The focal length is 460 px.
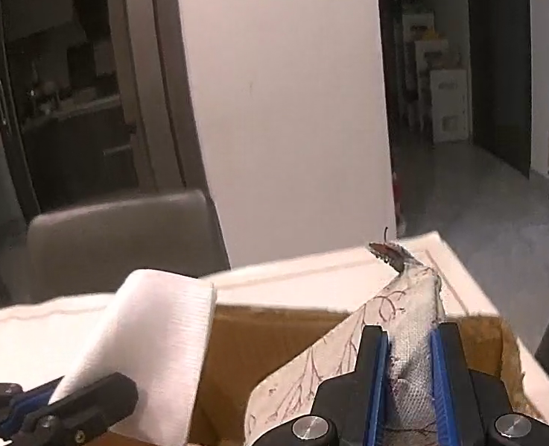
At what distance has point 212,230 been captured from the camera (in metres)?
0.655

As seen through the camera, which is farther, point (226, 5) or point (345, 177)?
point (345, 177)

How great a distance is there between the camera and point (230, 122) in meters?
1.358

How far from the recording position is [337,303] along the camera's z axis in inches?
20.66

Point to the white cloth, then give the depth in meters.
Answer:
(139, 353), 0.188 meters

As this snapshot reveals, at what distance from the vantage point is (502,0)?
2406mm

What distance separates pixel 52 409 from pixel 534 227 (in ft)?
7.413

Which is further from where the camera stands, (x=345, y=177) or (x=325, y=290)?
(x=345, y=177)

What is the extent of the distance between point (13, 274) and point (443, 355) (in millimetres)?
2007

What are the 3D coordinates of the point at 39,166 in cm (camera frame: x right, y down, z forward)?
(-193.4, -42.5, 335.9)

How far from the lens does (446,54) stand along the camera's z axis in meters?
3.298

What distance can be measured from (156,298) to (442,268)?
42.9 cm

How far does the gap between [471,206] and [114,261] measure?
2.107 metres

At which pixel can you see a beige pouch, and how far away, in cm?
[412,337], 11.7 cm

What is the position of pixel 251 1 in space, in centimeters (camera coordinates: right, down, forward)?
(-9.8, -62.4, 121.5)

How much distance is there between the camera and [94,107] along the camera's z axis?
321.4 cm

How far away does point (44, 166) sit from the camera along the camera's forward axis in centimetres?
336.0

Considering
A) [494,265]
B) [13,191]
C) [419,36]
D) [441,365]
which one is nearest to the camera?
[441,365]

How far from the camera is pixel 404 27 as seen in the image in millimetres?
3461
